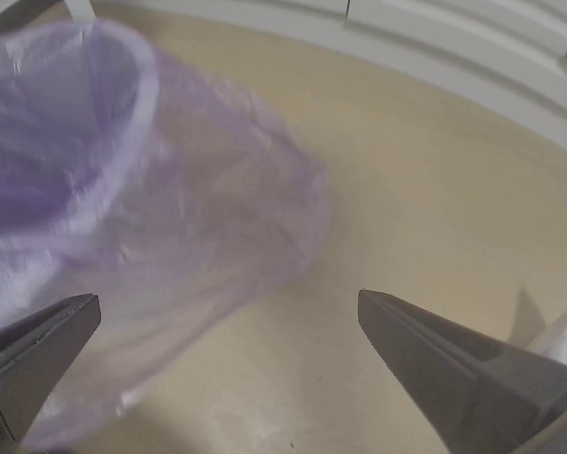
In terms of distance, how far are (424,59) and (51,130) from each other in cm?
54.4

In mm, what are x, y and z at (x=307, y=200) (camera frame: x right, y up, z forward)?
(31, 33, 361)

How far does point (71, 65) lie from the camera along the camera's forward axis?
0.14 m

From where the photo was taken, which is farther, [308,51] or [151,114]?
[308,51]

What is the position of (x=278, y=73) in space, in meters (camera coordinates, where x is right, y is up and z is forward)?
(0.000, 0.264, 0.446)

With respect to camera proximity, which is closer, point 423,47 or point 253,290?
point 253,290

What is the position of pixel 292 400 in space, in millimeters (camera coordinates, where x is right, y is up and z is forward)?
(15, -177, 280)

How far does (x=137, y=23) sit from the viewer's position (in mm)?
504

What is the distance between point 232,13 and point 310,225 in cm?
47.5

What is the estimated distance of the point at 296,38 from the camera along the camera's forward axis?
48.1 centimetres

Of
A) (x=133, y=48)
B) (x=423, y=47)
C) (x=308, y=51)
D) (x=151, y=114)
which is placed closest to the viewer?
(x=151, y=114)

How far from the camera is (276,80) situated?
0.44 m

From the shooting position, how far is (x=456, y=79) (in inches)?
16.51

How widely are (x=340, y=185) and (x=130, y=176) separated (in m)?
0.31

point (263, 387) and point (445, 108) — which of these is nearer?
point (263, 387)

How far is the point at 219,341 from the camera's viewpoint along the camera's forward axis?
296 millimetres

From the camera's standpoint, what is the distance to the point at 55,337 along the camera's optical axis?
0.06 metres

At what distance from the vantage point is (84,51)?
0.14 meters

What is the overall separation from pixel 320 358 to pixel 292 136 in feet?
0.93

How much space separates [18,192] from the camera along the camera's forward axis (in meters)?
0.18

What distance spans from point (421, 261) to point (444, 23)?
0.34m

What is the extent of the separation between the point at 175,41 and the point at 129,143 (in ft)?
1.79

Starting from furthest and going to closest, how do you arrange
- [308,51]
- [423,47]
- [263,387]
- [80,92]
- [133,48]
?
[308,51], [423,47], [263,387], [80,92], [133,48]
